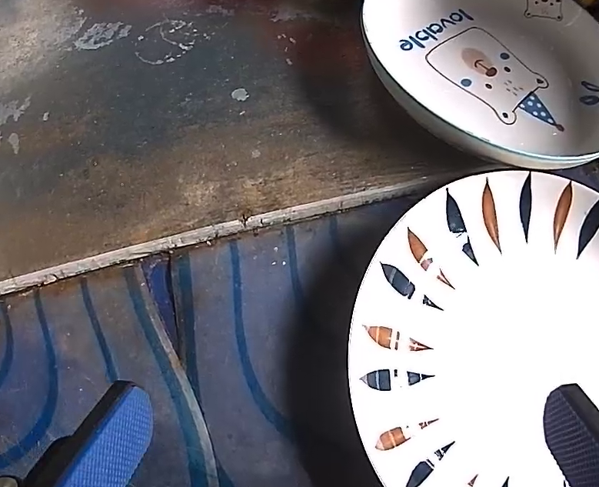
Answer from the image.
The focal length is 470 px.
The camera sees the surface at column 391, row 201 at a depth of 25.2 centimetres.
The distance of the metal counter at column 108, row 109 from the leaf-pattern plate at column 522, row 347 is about 27.3 centimetres.
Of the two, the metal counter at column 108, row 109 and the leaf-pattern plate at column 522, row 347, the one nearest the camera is the leaf-pattern plate.
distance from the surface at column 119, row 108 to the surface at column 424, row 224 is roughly 19.2 centimetres
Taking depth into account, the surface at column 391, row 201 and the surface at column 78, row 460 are 20.7 centimetres apart.
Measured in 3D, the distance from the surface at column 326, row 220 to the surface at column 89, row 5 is 26.1 centimetres.
